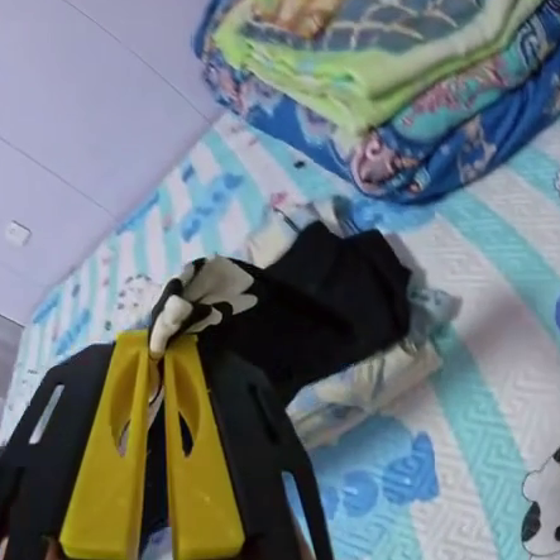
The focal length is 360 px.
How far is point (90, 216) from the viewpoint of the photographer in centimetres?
143.1

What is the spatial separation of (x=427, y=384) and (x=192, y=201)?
0.91 metres

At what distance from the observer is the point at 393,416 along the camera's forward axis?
1.477ft

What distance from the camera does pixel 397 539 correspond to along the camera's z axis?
0.35 metres

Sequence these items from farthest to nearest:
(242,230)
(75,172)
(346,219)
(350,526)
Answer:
(75,172), (242,230), (346,219), (350,526)

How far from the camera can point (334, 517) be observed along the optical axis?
1.321ft

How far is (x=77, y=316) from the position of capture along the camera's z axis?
4.101 ft

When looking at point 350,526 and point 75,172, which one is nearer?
point 350,526

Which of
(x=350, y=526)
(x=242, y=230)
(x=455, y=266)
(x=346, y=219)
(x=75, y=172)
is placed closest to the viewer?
(x=350, y=526)

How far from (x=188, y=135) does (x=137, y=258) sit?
21.91 inches

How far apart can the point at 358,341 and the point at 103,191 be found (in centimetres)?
133.8

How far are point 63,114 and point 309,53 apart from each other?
1013mm

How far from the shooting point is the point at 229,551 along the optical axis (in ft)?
0.17

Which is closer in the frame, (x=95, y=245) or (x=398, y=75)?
(x=398, y=75)

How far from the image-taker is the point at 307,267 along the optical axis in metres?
0.55

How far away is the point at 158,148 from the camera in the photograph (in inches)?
53.11

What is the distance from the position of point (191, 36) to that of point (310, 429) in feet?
4.29

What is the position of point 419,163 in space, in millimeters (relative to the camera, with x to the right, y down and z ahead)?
(211, -171, 520)

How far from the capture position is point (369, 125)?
0.51 meters

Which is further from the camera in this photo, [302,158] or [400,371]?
[302,158]

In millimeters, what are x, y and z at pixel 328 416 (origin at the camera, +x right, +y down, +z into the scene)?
(71, 177, 465)

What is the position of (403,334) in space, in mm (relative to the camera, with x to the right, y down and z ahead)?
(156, 61, 441)

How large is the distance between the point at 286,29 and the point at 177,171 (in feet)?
2.38
